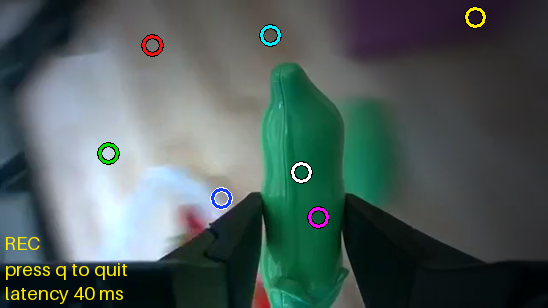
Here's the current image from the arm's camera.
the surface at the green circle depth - 33.0cm
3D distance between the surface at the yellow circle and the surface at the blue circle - 24.8cm
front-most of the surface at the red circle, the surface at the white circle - The surface at the white circle
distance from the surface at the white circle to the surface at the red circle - 29.1cm
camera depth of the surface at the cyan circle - 25.1cm
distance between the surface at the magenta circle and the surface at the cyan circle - 20.7cm
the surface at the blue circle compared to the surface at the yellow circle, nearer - The surface at the yellow circle
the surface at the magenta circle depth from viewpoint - 9.2cm
